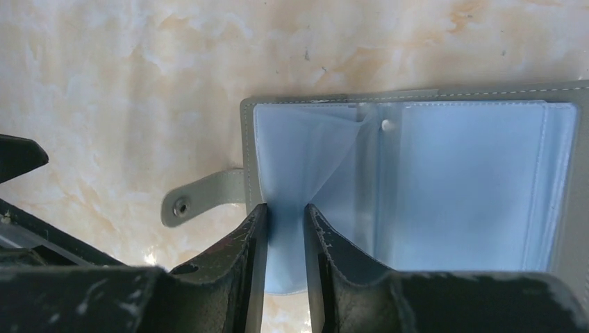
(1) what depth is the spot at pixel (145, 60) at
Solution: Approx. 18.9 centimeters
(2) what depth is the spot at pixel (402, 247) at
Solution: Approx. 14.5 centimeters
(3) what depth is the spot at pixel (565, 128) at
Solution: Approx. 11.8 centimeters
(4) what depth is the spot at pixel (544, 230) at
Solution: Approx. 12.6 centimeters
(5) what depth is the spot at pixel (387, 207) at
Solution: Approx. 14.4 centimeters
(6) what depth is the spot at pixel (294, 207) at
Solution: Approx. 14.9 centimeters
